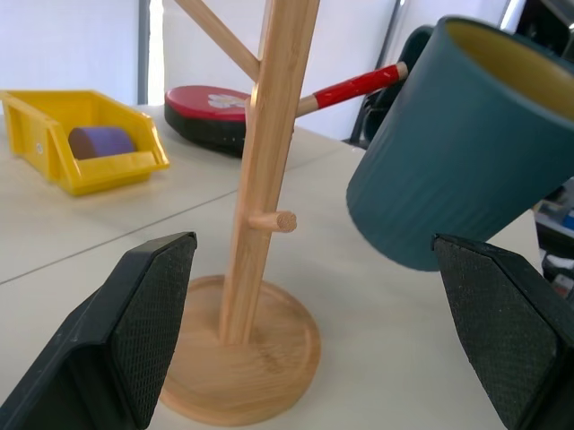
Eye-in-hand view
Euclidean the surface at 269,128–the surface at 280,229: 0.052 m.
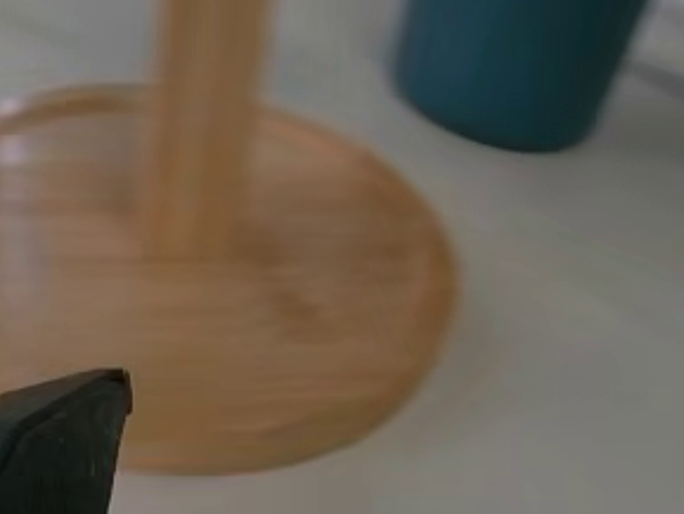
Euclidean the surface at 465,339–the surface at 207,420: 0.085 m.
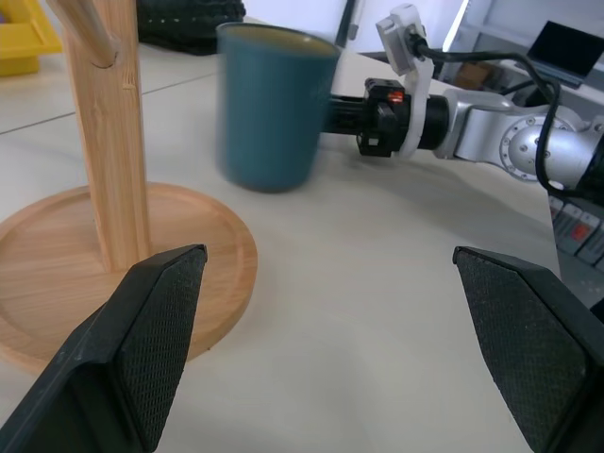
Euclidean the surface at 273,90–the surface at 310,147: 0.054 m.
